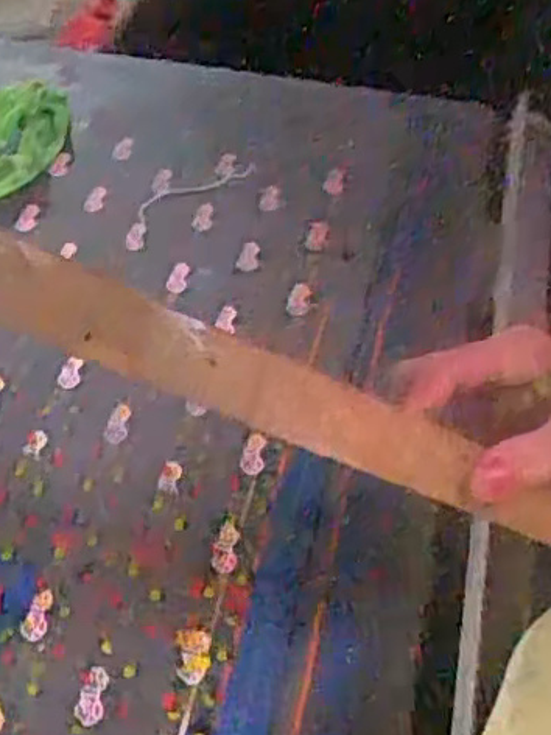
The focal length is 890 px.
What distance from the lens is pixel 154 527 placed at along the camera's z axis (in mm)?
595

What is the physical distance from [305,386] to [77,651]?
280 mm

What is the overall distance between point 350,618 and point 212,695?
0.316ft

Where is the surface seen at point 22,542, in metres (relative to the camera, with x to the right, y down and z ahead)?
(-0.168, 0.116, 0.582)

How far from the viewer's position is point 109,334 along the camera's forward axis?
314 millimetres

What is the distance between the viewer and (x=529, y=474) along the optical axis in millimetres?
415

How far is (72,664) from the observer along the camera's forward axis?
0.534 m

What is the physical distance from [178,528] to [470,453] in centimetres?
24.9

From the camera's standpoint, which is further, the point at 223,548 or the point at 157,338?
the point at 223,548

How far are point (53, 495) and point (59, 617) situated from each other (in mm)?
88

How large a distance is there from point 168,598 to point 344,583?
0.111 metres

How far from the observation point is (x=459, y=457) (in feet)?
1.338

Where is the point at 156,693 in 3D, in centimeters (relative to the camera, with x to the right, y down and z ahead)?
(-7.1, 19.3, 52.6)

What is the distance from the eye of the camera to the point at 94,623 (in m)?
0.550

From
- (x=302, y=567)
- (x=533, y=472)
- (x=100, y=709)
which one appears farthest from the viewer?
(x=302, y=567)

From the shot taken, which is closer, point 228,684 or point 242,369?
point 242,369

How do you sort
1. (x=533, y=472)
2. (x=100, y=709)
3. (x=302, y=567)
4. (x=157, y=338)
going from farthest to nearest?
1. (x=302, y=567)
2. (x=100, y=709)
3. (x=533, y=472)
4. (x=157, y=338)

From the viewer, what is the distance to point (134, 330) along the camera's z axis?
31.8 cm

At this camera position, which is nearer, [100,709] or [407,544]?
[100,709]

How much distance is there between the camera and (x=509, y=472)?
1.352 feet

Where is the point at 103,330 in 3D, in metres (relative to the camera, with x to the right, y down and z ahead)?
(-0.061, -0.013, 0.313)

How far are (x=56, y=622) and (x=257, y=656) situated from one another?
0.415 feet

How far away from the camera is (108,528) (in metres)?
0.590
